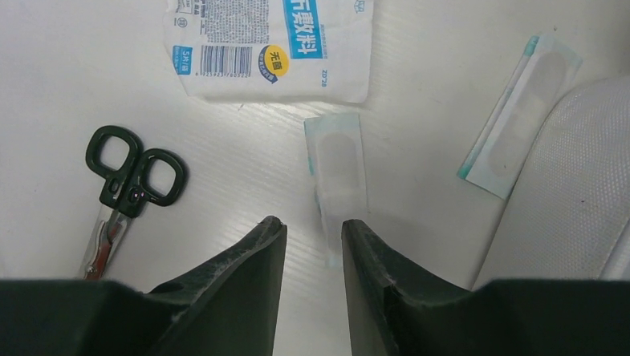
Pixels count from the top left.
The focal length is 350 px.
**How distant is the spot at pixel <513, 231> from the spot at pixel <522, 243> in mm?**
About 12 mm

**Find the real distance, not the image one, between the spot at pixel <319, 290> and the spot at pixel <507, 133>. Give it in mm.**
About 145 mm

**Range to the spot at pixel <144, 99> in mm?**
About 205 mm

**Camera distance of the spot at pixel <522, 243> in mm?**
About 174 mm

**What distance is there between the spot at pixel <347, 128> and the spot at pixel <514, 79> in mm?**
About 97 mm

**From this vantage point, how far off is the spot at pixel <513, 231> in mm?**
About 186 mm

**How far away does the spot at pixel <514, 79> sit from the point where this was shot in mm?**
About 193 mm

